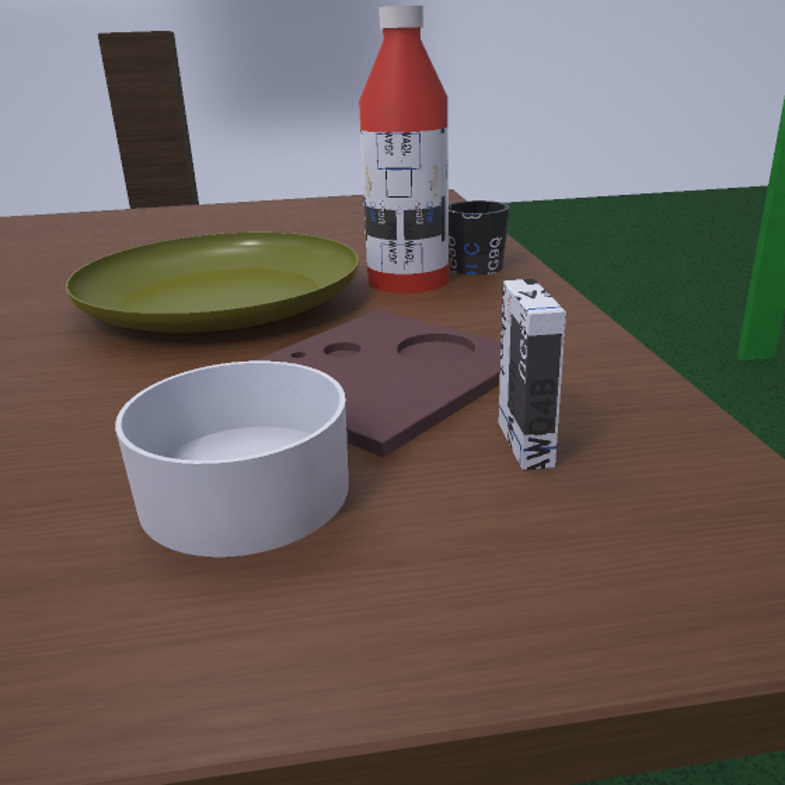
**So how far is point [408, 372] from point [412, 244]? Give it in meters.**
0.167

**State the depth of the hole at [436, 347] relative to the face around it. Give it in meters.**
0.005

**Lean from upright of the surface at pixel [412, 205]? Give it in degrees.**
0

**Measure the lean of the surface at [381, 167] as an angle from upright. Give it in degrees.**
0

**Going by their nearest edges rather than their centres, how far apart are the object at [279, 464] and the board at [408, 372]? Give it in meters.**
0.013

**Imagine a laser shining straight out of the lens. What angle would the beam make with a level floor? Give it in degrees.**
26

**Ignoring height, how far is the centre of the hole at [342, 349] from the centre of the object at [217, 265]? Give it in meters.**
0.158

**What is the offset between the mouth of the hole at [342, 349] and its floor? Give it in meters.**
0.005

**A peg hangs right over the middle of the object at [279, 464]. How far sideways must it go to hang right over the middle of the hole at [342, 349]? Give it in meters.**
0.143

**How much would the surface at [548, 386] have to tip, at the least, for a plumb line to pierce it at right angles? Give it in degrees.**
90

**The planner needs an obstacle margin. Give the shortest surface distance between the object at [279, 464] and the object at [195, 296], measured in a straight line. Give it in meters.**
0.121

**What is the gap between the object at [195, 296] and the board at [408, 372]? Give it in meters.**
0.025

